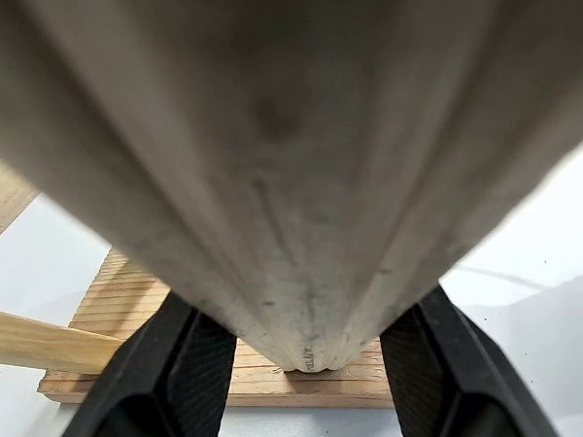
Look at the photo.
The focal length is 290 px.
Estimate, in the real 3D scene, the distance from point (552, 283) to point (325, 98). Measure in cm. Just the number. 23.6
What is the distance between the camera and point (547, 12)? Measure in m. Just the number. 0.029
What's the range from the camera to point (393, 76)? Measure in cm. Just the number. 3.2
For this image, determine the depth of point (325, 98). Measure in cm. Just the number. 3.3
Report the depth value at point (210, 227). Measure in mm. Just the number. 46
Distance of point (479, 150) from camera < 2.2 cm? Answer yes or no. no
